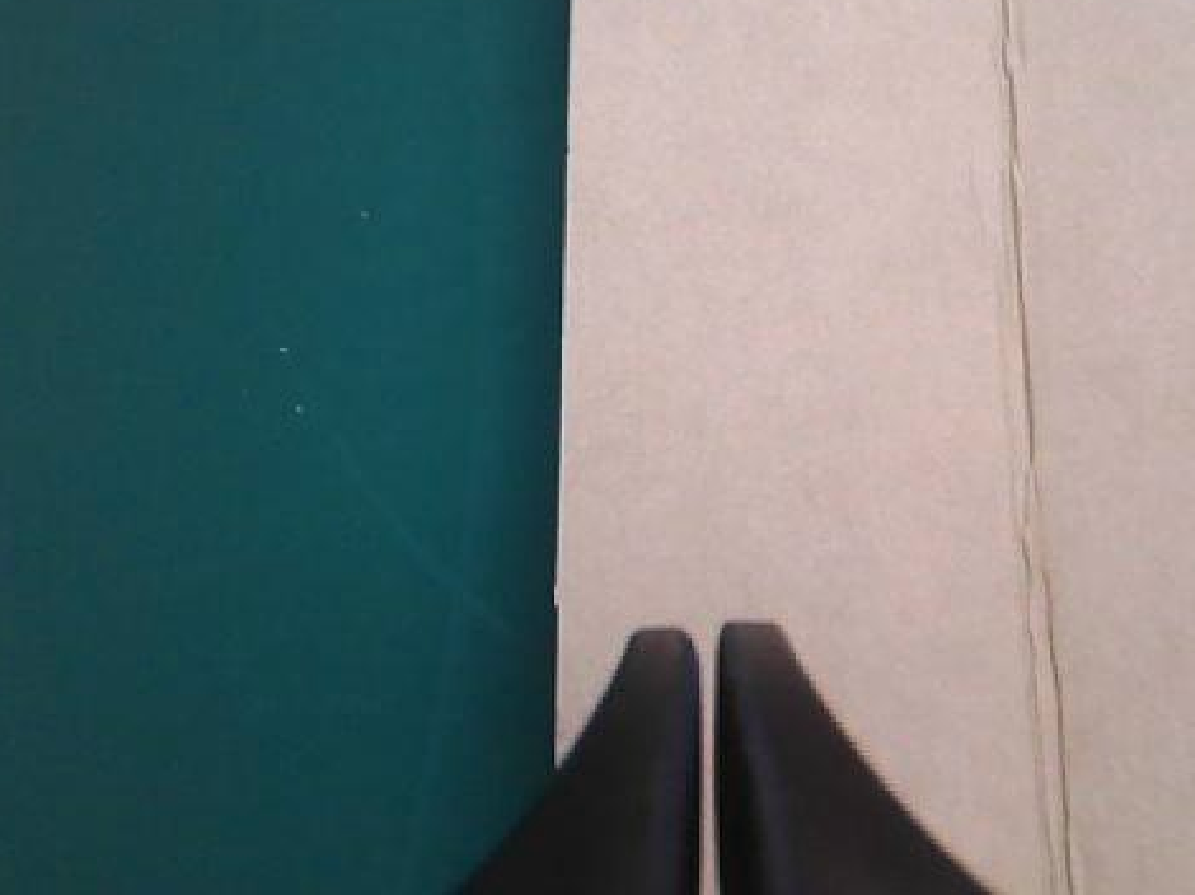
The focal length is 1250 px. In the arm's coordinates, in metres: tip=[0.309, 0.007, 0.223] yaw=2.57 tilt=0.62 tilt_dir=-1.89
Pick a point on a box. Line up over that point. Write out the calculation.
Box: pixel (1165, 347)
Where the gripper would land: (843, 694)
Offset right in the image ≈ 0.078 m
Offset up in the image ≈ 0.078 m
Image right, in the arm's axes = (cos(yaw), sin(yaw)) = (cos(2.57), sin(2.57)) = (-0.841, 0.541)
Image up, in the arm's axes = (-sin(yaw), cos(yaw)) = (-0.541, -0.841)
Move = offset right · image right + offset up · image up = 0.078 · (-0.841, 0.541) + 0.078 · (-0.541, -0.841) = (-0.108, -0.023) m
Target = tip + move = (0.309, 0.007) + (-0.108, -0.023) = (0.201, -0.016) m
Length of the move = √((-0.108)² + (-0.023)²) = 0.110 m
Lined up to begin with (within 0.02 m)? 0.110 ≥ 0.02, so no
